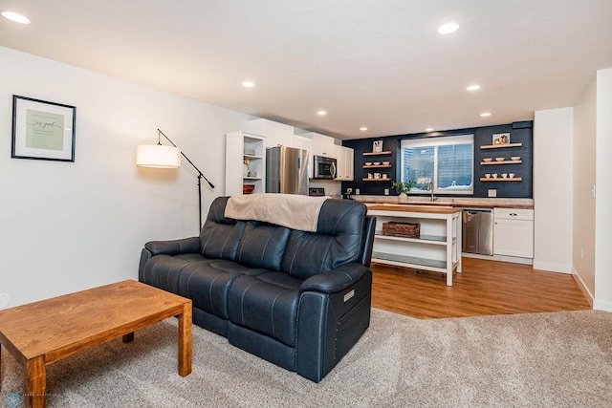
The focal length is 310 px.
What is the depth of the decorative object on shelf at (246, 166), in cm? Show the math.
Edge pixels: (245, 157), (245, 176)
Physical size ≈ 27.9 cm
Size in pixels = 176 − 157 = 19 px
Depth = focal length × physical size / size in pixels = 310 × 27.9 / 19 = 455.2 cm
